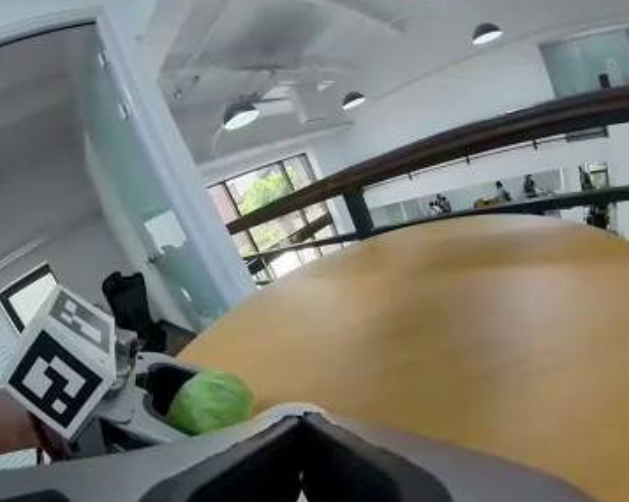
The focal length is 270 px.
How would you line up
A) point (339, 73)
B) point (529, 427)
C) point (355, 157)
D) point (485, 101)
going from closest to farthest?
1. point (529, 427)
2. point (485, 101)
3. point (339, 73)
4. point (355, 157)

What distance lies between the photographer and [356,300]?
0.511 m

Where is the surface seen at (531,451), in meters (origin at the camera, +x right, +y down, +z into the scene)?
(0.180, 0.159, 0.145)

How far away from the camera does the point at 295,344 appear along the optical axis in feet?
1.503

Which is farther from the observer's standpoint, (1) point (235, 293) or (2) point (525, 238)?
(1) point (235, 293)

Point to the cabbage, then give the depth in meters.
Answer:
(207, 402), 0.194 meters

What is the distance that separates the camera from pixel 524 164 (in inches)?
118.79

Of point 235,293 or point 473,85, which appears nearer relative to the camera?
point 235,293

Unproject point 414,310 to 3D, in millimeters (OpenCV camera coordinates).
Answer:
(159, 93, 397)

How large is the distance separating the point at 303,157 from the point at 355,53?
187.2 centimetres

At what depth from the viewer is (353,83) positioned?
4066mm

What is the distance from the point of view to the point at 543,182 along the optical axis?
3.365m

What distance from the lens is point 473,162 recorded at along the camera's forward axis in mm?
3466

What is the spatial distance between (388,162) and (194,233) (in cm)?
86.7

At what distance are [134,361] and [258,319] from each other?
44.4 cm

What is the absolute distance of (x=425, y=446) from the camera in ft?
0.220

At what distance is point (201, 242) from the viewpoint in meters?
1.155

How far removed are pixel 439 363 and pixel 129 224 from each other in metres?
2.250
